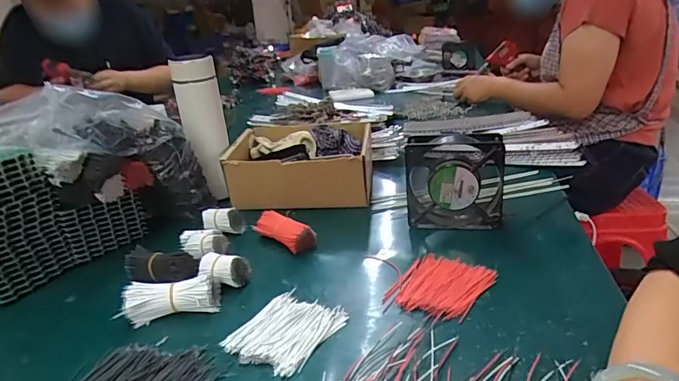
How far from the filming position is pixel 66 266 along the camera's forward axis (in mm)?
556

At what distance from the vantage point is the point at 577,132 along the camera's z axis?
3.489 ft

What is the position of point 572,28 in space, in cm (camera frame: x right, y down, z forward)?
(52.7, -36.7, 102.3)

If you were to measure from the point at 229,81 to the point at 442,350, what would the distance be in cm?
152.9

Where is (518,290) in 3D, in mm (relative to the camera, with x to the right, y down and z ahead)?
(187, 105, 471)

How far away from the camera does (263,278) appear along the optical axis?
1.717ft

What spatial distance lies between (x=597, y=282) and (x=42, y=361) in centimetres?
56.6

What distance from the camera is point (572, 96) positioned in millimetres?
1047

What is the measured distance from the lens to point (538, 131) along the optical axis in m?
0.826

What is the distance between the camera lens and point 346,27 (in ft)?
7.560

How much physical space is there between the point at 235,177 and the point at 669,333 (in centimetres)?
52.9

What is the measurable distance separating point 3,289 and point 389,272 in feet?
1.402

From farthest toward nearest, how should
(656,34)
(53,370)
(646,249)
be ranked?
1. (646,249)
2. (656,34)
3. (53,370)

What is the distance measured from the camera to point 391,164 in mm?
789

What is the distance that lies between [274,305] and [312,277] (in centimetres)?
6.4

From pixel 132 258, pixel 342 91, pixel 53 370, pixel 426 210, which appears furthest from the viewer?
pixel 342 91

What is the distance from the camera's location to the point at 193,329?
1.481ft

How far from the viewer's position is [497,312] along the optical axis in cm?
43.7

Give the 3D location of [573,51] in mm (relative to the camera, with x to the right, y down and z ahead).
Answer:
(535, -319, 1031)

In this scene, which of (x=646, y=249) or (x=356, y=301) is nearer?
(x=356, y=301)

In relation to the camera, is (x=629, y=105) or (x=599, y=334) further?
(x=629, y=105)

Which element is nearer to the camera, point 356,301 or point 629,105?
point 356,301

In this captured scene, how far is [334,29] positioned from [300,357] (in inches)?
71.36
